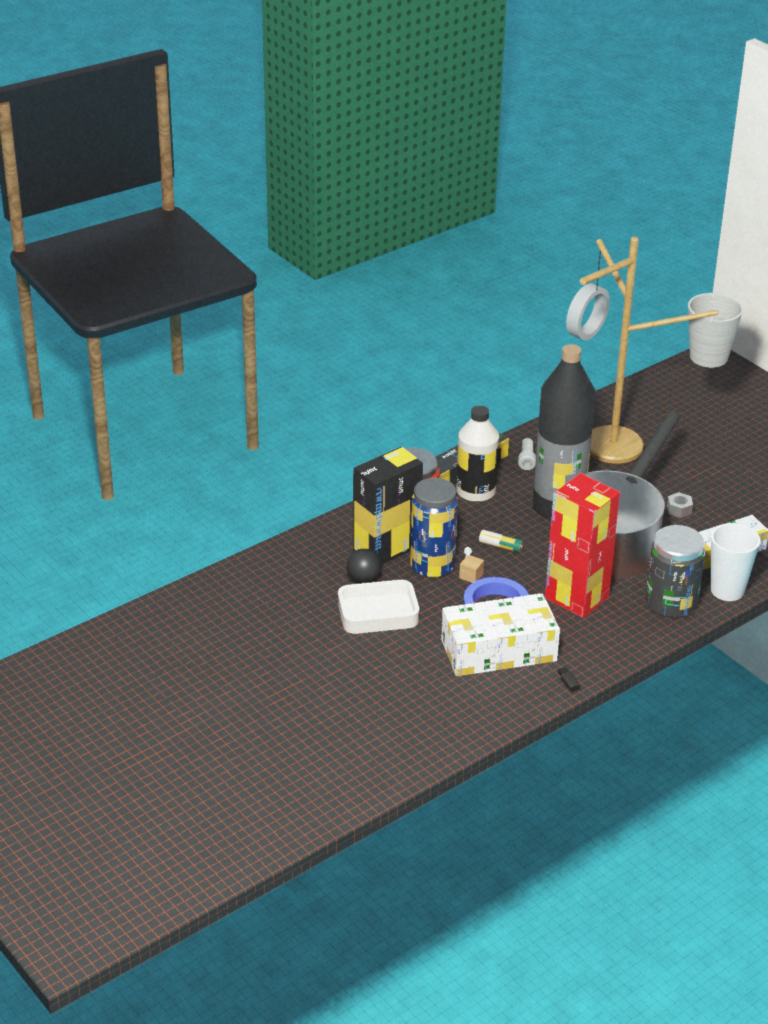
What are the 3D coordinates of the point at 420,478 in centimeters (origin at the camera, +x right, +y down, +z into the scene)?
(5.8, -5.3, 309.5)

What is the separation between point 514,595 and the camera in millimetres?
3069

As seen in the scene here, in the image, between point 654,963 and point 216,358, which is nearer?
point 654,963

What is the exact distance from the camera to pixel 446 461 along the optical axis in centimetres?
331.0

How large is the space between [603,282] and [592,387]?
7.109 feet

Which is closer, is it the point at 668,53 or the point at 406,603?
the point at 406,603

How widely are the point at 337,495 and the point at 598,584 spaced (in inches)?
58.81

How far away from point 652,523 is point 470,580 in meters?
0.303

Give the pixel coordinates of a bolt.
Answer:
[527,455]

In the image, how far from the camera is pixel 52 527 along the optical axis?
434.3cm

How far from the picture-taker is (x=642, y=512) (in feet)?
10.524

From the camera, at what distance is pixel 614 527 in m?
2.993

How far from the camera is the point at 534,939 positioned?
134.55 inches

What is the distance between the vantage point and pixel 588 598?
3.026 m

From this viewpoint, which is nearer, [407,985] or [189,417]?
[407,985]

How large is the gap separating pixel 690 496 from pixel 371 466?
574 mm

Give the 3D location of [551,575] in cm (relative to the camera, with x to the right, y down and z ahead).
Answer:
(26.3, 10.0, 304.6)

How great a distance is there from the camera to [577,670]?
2.945 m

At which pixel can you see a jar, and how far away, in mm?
(675, 571), 2985 mm
